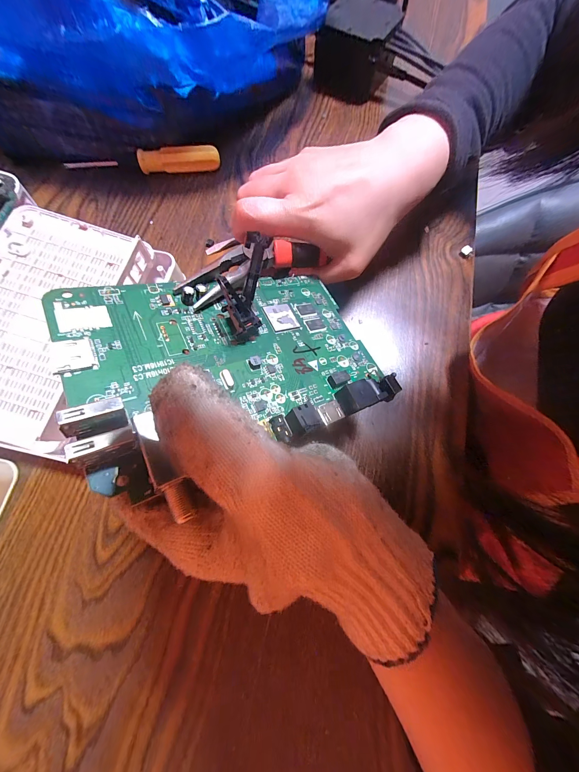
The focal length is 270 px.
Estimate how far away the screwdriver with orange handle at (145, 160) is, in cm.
27.9
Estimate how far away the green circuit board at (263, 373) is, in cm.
14.2
